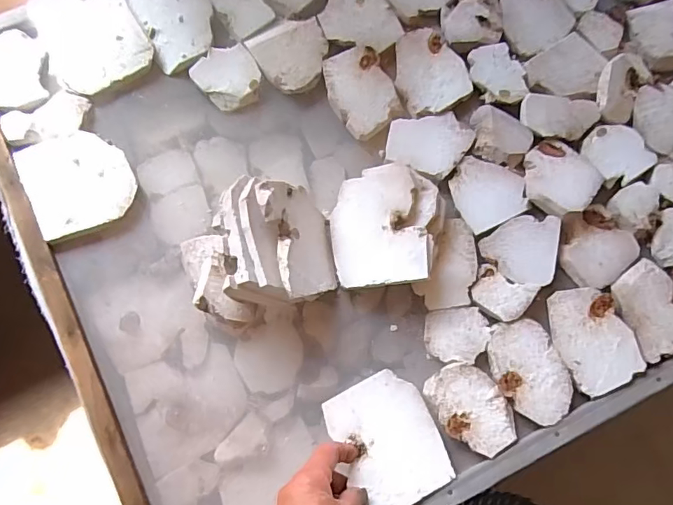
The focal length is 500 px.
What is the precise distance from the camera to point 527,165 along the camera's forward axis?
1.736ft

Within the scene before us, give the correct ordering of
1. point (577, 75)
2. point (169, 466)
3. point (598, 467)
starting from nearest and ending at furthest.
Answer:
point (169, 466) < point (577, 75) < point (598, 467)

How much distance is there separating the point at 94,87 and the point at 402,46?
1.129 ft

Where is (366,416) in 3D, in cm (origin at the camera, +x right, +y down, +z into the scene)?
(2.8, 15.4, 47.2)

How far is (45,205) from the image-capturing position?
0.51m

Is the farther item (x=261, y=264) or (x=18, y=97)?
(x=18, y=97)

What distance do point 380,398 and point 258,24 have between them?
0.43m

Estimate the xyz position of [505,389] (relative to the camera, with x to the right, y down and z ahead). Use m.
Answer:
(0.160, 0.130, 0.476)

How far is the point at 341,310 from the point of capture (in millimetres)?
545

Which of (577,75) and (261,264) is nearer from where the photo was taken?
(261,264)

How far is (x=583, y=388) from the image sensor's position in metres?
0.47

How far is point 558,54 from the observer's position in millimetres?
558

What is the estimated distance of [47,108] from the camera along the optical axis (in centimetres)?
54.7

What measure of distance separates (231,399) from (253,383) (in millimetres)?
28

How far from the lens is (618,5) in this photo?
0.58m

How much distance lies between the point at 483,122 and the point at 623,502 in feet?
3.34

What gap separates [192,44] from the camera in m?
0.56

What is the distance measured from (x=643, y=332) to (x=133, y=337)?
51.3cm

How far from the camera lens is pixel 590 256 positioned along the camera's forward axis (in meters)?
0.50

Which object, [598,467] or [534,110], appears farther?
[598,467]

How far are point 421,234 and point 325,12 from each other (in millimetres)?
292

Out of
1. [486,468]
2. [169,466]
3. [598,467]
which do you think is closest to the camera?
[486,468]

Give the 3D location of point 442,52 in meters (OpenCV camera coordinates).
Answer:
(0.117, -0.220, 0.552)
